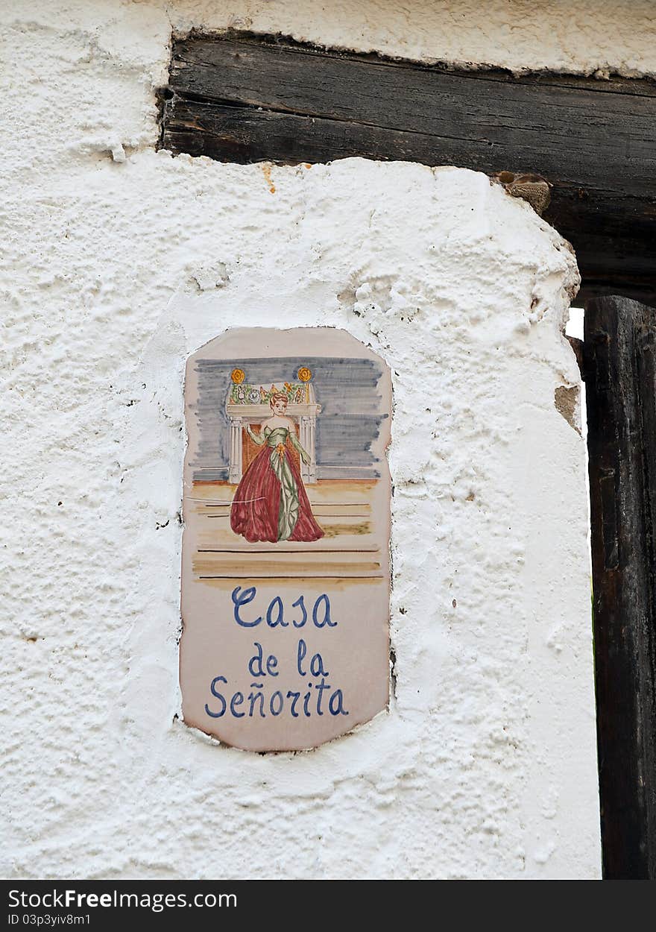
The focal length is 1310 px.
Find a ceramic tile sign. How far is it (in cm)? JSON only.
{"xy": [284, 537], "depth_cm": 122.6}
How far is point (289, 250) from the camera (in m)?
1.304
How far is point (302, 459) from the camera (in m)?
1.246
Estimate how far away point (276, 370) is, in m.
1.266
